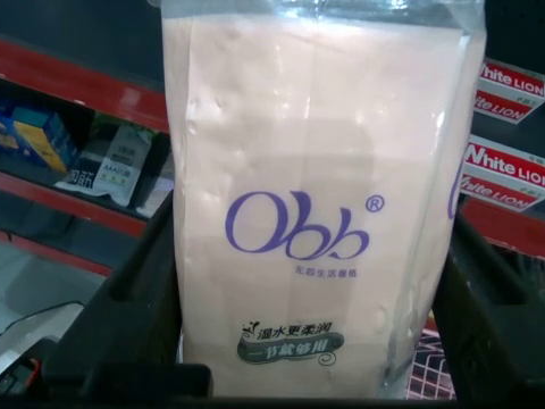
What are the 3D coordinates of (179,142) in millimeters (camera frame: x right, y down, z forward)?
(-19, -13, 75)

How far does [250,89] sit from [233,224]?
28mm

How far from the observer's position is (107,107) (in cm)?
39.1

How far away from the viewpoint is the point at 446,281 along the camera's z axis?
93 millimetres

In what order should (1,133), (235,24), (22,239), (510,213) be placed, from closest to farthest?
1. (235,24)
2. (510,213)
3. (1,133)
4. (22,239)

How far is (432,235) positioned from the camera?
3.24 inches

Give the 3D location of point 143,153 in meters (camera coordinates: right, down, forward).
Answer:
(-0.275, -0.107, 0.789)

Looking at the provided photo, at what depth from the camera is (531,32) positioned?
18.63 inches

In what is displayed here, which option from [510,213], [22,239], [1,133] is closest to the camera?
[510,213]

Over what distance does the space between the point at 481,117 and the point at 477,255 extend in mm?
393

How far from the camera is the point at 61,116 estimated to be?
69.3cm

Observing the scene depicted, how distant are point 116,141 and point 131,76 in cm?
44.2

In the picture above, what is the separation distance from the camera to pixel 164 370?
6.4 cm

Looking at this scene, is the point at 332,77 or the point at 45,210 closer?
the point at 332,77

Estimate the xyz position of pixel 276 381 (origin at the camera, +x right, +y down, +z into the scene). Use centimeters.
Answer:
(0.1, 4.5, 9.4)

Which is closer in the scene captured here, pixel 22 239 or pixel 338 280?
pixel 338 280

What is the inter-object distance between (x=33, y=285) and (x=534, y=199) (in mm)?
1279

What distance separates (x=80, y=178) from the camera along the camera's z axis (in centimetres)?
73.8

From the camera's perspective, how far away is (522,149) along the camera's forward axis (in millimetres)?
409

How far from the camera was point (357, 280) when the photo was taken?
0.271ft

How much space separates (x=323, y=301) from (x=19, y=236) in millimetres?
1266

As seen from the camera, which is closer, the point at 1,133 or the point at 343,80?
the point at 343,80
